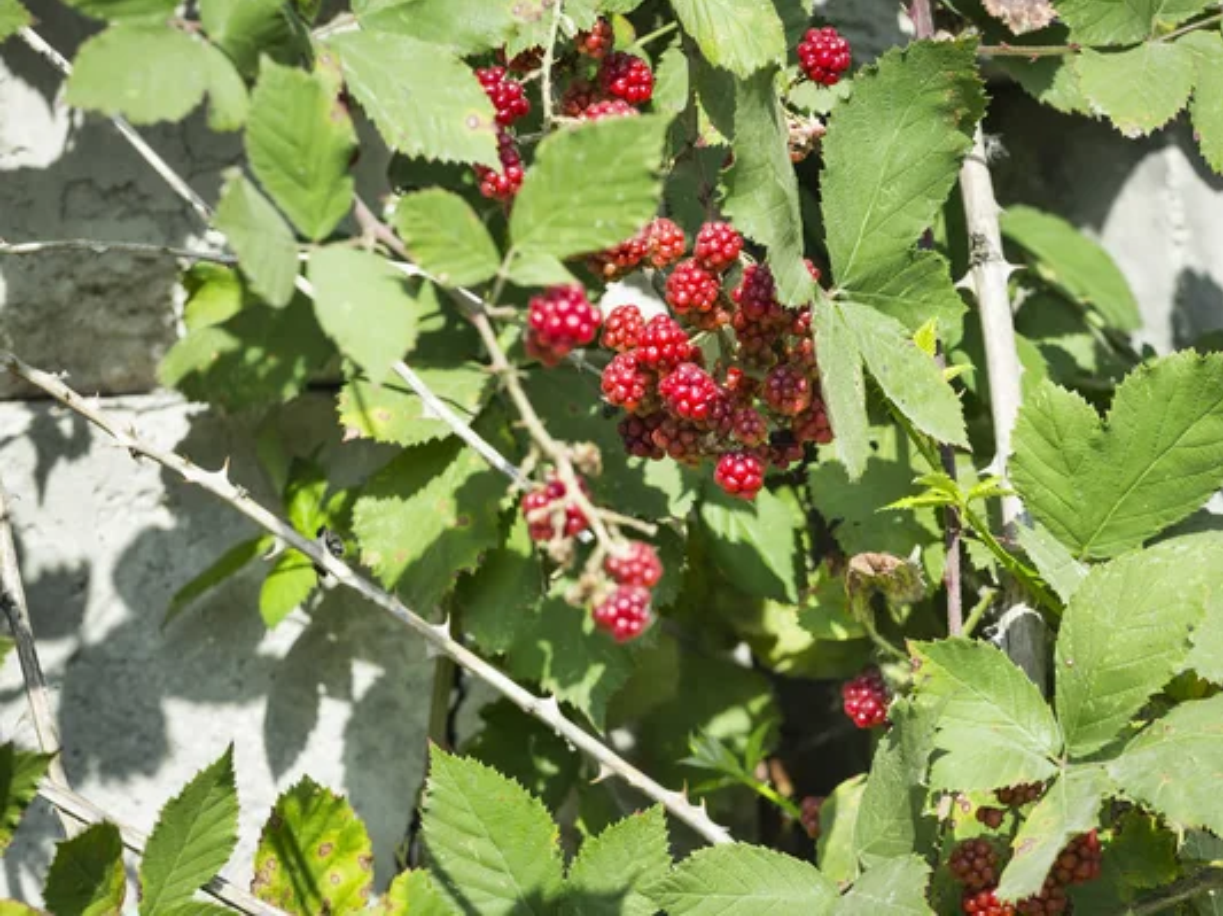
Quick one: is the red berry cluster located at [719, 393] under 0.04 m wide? nope
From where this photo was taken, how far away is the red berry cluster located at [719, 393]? From the viewpoint of this photo, the red berry cluster located at [719, 393] is 0.547 m away.
